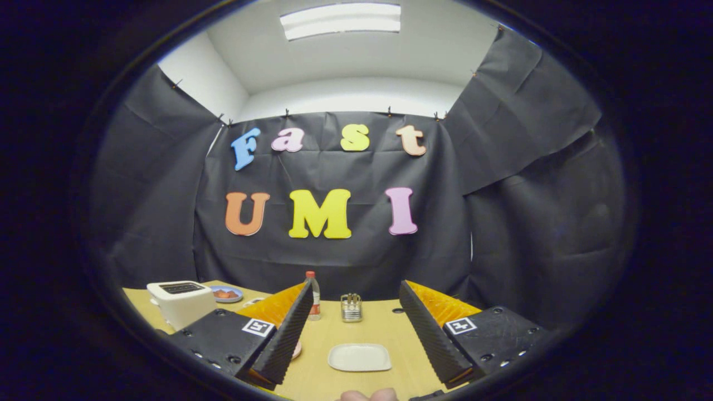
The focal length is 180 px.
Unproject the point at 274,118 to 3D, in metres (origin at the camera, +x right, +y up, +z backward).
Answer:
(-0.690, 0.765, -1.143)

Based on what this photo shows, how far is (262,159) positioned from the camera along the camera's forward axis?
1.055 metres

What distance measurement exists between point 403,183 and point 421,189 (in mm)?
121

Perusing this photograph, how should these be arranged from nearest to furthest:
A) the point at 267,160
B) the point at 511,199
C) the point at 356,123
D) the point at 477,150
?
the point at 511,199 → the point at 477,150 → the point at 267,160 → the point at 356,123

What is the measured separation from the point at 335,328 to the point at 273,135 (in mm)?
1365

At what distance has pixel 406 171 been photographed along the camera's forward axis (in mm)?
1103

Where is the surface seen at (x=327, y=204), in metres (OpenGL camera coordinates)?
(-0.198, -0.009, -1.020)

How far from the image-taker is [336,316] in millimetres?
546

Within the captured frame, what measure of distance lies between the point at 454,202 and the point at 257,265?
4.163ft

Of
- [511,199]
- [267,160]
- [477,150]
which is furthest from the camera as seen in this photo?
[267,160]

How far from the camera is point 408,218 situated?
39.94 inches

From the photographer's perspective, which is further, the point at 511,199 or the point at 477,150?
the point at 477,150

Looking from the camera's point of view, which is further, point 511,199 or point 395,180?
point 395,180

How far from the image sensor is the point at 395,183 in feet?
3.536

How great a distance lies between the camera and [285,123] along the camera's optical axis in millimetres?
1154

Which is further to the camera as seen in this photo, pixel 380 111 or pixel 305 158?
pixel 380 111

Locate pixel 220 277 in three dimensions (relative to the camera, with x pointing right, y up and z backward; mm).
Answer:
(-891, -533, -758)

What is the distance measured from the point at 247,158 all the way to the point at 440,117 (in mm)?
1550

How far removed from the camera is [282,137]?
1.110 metres

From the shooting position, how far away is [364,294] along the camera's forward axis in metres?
0.880

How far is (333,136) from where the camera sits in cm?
114.7

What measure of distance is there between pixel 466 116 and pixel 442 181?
55.5 centimetres

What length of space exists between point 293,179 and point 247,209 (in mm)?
369
